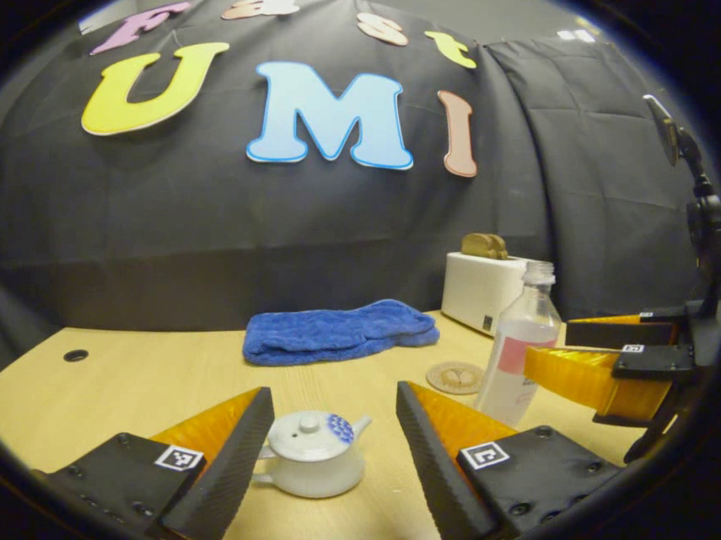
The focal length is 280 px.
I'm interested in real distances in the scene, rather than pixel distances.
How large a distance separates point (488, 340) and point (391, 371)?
0.780 ft

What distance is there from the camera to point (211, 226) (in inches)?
17.84

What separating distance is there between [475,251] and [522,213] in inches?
15.34

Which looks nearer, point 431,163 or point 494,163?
point 431,163

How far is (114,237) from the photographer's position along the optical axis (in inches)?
14.38

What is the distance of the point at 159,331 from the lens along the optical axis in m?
0.442

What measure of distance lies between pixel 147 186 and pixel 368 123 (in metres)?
0.507

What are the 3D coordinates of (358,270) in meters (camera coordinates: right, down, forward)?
(-0.003, 0.000, 0.594)

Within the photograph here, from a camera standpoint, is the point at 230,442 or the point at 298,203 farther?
the point at 298,203

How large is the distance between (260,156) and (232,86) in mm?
228

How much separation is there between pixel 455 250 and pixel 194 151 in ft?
2.239

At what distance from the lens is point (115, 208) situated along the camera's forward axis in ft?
1.172

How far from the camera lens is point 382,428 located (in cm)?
24.2

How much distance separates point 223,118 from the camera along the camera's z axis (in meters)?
0.424

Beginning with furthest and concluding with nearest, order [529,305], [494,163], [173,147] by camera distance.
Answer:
[494,163] → [173,147] → [529,305]

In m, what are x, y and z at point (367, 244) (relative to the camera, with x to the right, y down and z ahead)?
(0.015, -0.063, 0.591)

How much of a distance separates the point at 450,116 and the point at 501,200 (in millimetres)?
329

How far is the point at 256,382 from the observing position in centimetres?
32.2

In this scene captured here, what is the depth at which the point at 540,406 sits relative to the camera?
24.3 centimetres

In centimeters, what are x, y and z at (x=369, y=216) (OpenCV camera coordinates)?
(2.2, -13.3, 58.3)

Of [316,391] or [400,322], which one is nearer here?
[316,391]

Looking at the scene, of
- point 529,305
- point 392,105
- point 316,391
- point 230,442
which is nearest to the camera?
point 230,442

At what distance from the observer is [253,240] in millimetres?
492
